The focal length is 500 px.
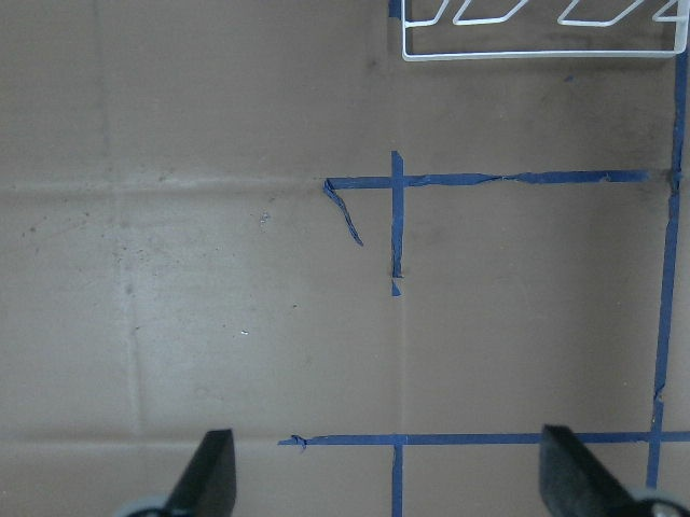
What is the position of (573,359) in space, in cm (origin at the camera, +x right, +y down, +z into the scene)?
(20.5, 9.2, 45.6)

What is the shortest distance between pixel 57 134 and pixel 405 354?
0.365m

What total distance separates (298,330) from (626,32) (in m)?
0.377

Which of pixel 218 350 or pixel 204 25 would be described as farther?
pixel 218 350

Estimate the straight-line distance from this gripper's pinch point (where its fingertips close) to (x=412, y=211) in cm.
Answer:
30.0

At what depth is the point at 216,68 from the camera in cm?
42.6

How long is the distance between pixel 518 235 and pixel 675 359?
0.186 metres

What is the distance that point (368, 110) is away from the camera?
42.8 centimetres

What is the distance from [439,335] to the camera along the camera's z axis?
45.6 centimetres

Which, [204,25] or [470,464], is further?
[470,464]

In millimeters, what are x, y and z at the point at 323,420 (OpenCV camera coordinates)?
(-22, 152, 471)

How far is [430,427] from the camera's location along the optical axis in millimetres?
469

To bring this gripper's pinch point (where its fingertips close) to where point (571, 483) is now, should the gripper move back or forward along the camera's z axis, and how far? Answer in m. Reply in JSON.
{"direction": "back", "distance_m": 0.036}

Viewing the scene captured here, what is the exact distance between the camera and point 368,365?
46.2 cm

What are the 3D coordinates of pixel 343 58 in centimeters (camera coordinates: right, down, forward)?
(-0.3, -16.8, 42.2)

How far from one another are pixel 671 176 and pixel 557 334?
0.167 meters

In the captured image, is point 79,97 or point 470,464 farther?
point 470,464

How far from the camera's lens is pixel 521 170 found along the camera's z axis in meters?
0.432

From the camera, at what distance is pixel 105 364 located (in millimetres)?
468

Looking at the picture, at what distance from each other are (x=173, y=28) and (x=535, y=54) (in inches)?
11.95

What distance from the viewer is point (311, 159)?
1.428 ft

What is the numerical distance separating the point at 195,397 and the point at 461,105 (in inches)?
14.07

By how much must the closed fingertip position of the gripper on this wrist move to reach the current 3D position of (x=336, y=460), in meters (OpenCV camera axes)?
(-0.022, 0.135, 0.317)

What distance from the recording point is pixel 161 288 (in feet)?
1.494

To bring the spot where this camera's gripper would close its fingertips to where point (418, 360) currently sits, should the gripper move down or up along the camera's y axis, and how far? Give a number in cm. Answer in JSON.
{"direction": "down", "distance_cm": 3.6}
